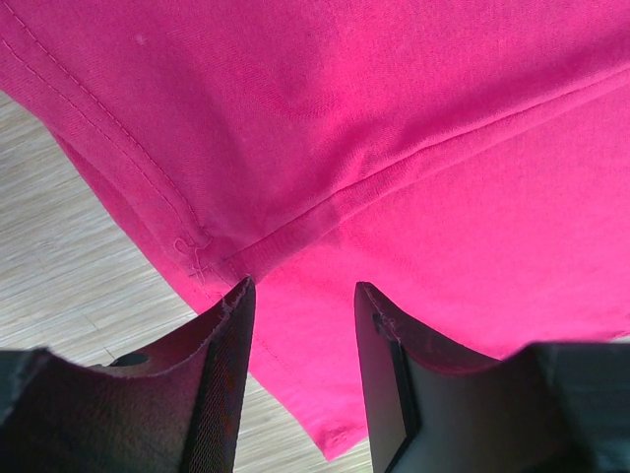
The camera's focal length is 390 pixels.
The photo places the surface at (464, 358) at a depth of 7.3 cm.
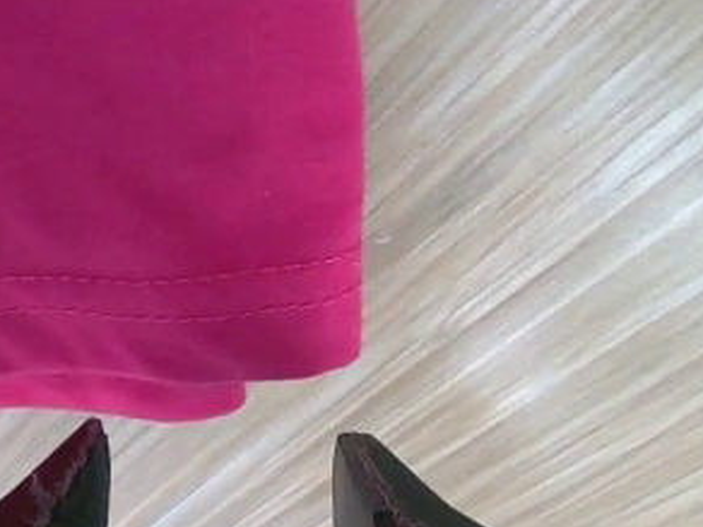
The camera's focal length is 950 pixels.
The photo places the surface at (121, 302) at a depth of 13.7 cm.
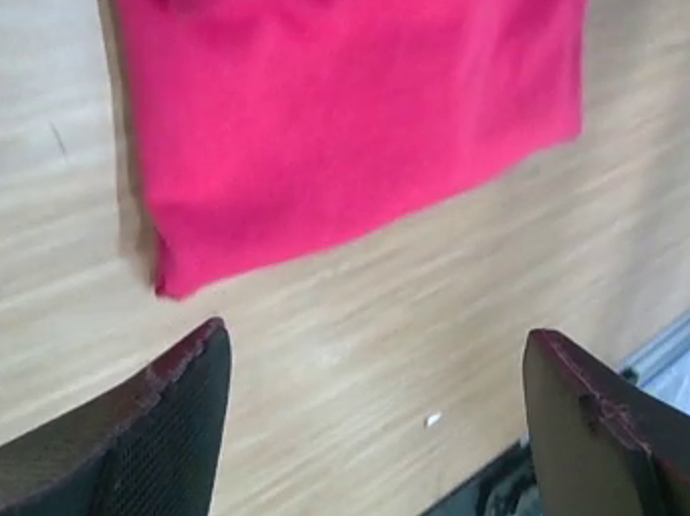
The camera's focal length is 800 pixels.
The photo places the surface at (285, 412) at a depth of 35.4 cm.
